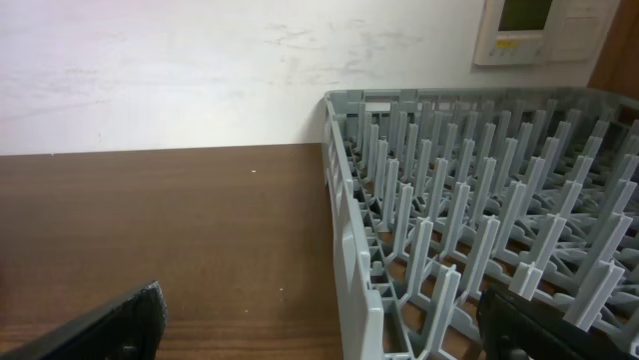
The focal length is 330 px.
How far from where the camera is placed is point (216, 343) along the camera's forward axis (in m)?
0.268

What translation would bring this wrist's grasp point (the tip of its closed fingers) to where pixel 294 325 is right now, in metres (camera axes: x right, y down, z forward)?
(-0.020, 0.093, 0.187)

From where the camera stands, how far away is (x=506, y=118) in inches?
21.09

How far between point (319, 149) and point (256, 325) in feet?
1.226

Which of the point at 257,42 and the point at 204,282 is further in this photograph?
the point at 257,42

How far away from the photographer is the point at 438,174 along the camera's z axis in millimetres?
373

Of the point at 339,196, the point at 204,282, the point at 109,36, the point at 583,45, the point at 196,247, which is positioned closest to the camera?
the point at 339,196

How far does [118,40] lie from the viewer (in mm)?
517

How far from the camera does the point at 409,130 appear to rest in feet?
1.901

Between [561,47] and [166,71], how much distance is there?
0.695 metres

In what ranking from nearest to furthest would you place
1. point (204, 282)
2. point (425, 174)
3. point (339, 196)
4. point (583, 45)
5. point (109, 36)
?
1. point (339, 196)
2. point (204, 282)
3. point (425, 174)
4. point (109, 36)
5. point (583, 45)

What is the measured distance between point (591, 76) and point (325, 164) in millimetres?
546

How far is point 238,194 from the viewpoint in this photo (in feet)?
1.541

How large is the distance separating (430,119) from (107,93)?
1.872 feet

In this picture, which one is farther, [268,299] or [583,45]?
[583,45]

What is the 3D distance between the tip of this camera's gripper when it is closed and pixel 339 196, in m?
0.208

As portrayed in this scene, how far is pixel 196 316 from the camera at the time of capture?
0.290 meters

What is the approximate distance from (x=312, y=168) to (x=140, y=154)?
32.4 cm

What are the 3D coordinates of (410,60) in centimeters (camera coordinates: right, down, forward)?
(16.5, -20.7, 56.5)

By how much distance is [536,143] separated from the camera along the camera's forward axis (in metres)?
0.542

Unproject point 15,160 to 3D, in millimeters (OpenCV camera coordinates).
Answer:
(-539, -33, 574)

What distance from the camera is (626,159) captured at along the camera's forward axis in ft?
1.172

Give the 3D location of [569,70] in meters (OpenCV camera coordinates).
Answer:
(0.477, -0.204, 0.604)

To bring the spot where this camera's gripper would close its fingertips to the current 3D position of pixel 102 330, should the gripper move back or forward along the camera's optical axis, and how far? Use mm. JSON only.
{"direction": "back", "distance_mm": 26}

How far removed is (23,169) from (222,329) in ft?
1.697

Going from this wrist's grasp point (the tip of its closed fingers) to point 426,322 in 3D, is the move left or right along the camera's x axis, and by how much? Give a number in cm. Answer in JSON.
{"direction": "right", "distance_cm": 8.4}

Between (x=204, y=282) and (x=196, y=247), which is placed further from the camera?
(x=196, y=247)
